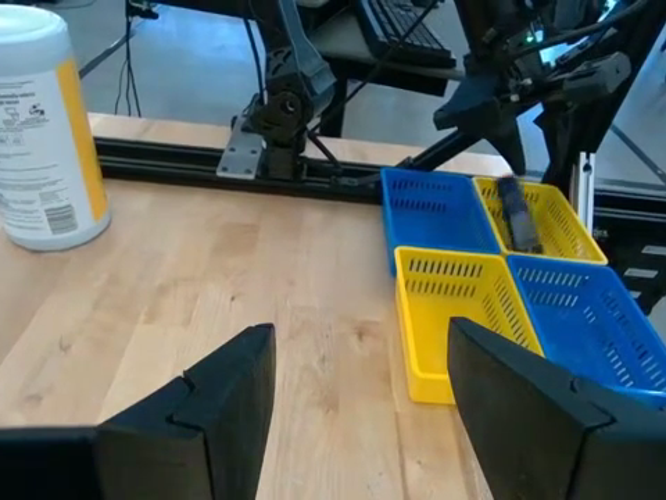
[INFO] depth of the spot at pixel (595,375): 423 millimeters
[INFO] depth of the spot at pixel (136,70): 2959 millimeters
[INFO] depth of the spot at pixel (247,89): 2898 millimeters
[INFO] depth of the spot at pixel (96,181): 460 millimeters
